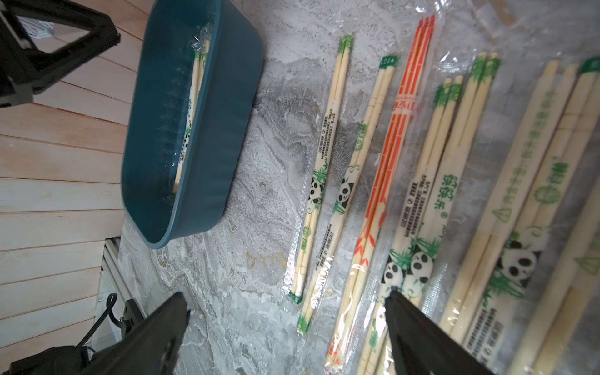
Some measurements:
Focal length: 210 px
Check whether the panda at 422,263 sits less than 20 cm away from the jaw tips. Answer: yep
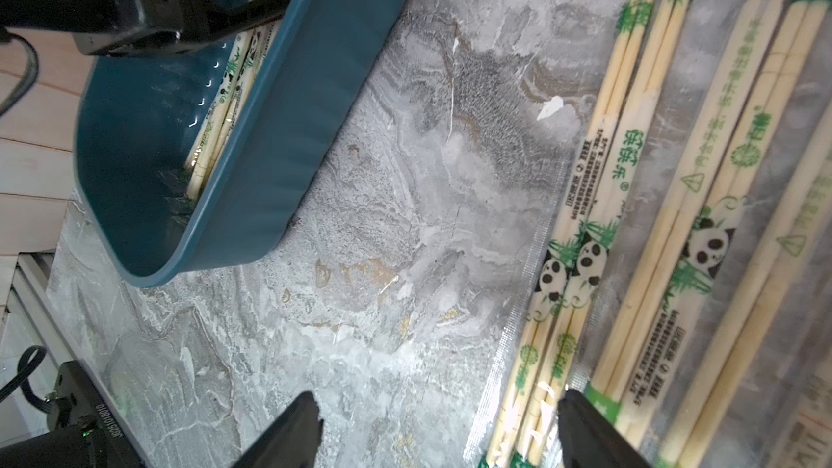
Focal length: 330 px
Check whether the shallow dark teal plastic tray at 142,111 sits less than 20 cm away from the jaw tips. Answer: nope
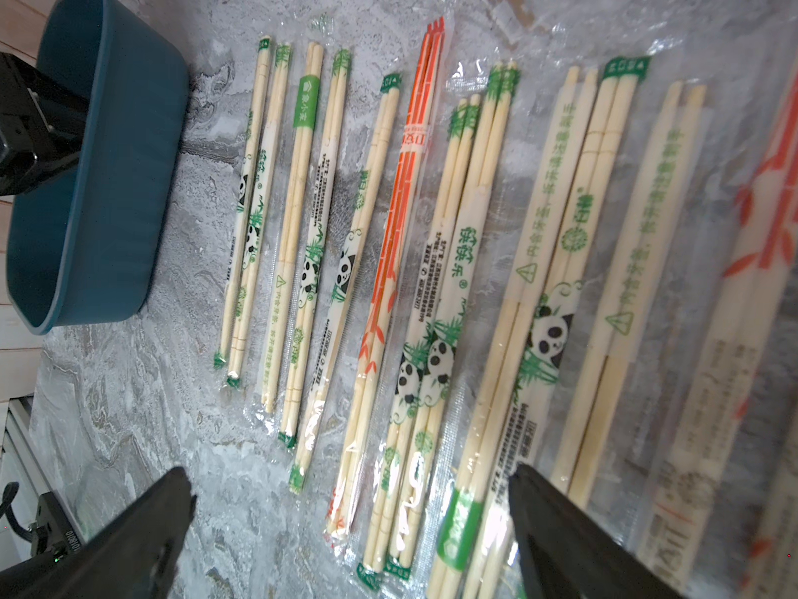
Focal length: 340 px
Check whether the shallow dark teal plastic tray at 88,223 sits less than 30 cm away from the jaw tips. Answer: yep
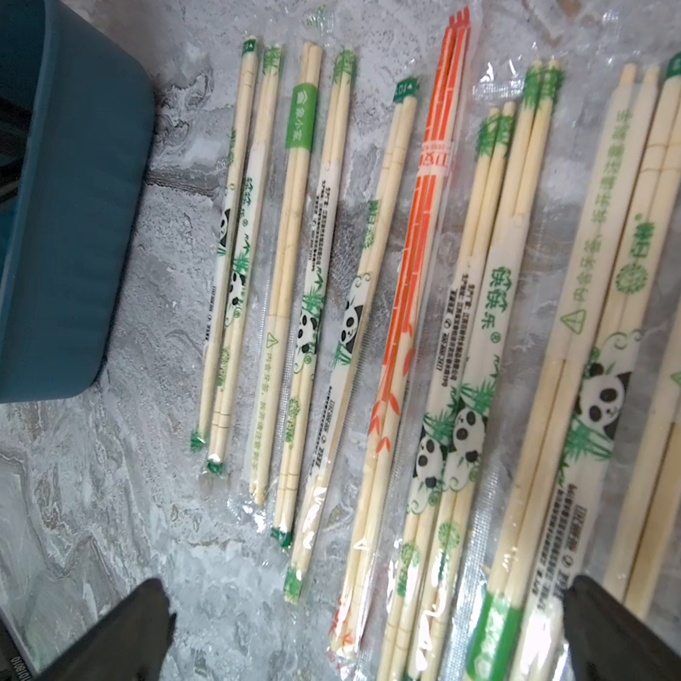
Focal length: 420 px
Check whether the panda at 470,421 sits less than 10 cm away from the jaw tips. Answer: yep
